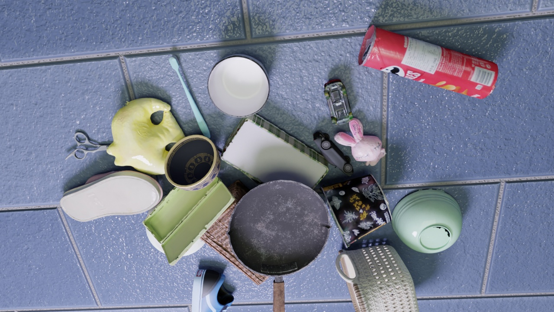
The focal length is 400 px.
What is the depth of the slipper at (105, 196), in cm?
87.7
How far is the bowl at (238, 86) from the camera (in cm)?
74.0
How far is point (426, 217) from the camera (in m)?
0.821
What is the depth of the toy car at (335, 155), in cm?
80.8
